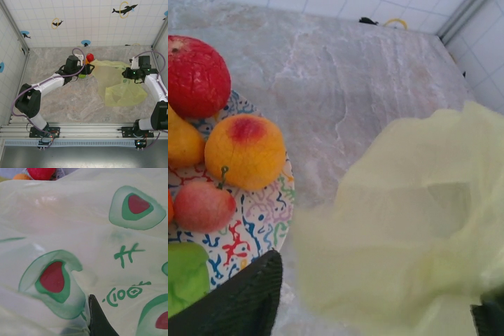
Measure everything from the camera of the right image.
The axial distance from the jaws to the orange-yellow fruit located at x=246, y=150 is 12.9 centimetres.
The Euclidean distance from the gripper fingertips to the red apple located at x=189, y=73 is 21.8 centimetres.
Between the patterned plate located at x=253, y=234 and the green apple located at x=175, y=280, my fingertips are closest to the green apple.
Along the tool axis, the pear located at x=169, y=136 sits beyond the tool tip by 12.0 centimetres.
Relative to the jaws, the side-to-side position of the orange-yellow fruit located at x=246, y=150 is 10.0 centimetres left.
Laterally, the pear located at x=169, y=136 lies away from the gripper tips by 15.2 centimetres left.
